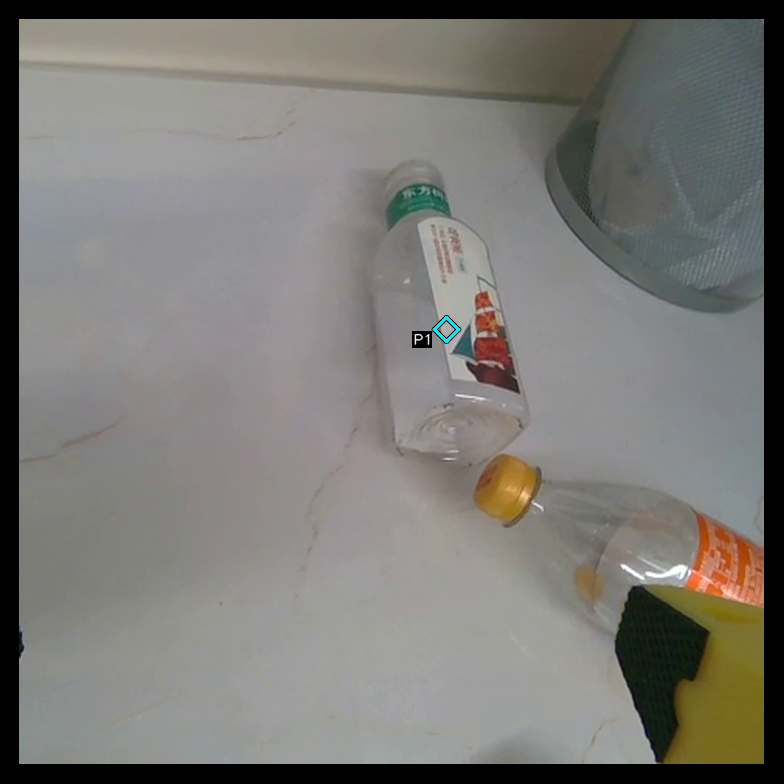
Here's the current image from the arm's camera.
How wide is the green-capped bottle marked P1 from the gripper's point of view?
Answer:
About 7.2 centimeters
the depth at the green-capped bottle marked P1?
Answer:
About 29.0 centimeters
